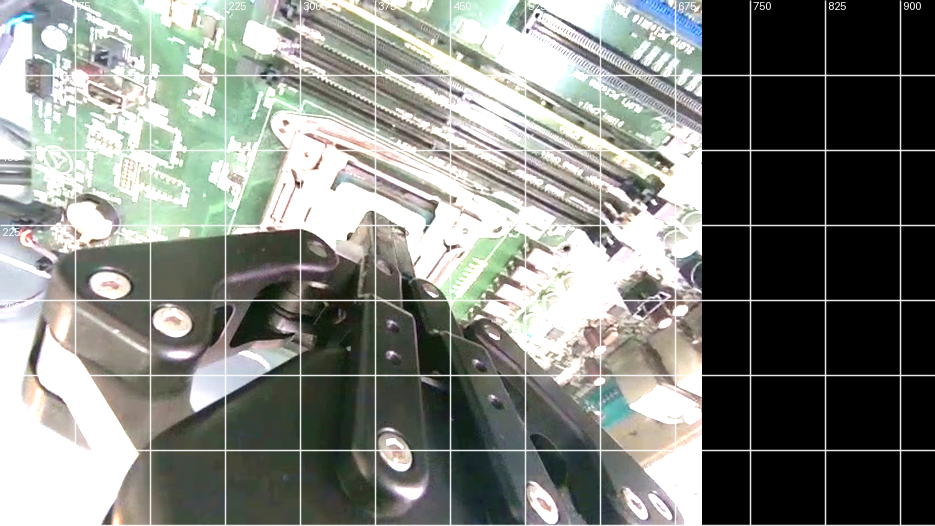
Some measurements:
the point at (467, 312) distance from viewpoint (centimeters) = 20.9
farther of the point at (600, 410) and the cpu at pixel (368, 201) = point at (600, 410)
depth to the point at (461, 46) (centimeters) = 14.4
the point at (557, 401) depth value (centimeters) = 10.0
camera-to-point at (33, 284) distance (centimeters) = 21.0
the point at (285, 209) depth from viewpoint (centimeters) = 18.2
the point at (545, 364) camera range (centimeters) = 22.3
